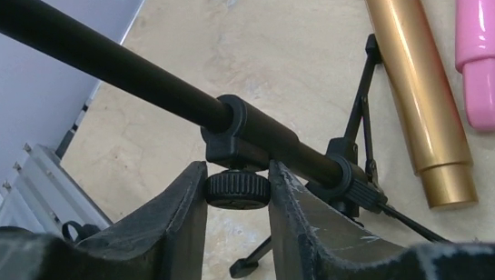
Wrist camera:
What's the range from the camera to the stand at column 121, row 72 (centimetres)? Leave out the unit. 11.6
Distance to the worktop at column 266, row 8 exceeds distance to the pink microphone at column 489, row 8 by how much (centimetres)? Leave out the unit. 14.3
Could you tell me how far apart the spot at pixel column 236, row 152 and the worktop at column 266, row 8 really are (centimetres)? Leave out the unit. 25.3
What's the camera depth reading for the spot at pixel column 236, row 152 (centimetres)? Leave out the unit. 14.2
Depth to the spot at pixel column 154, row 50, please. [centimetres] Leave out the unit. 44.5
Report the depth value at the spot at pixel column 345, row 67. [centimetres] Leave out the unit. 29.4
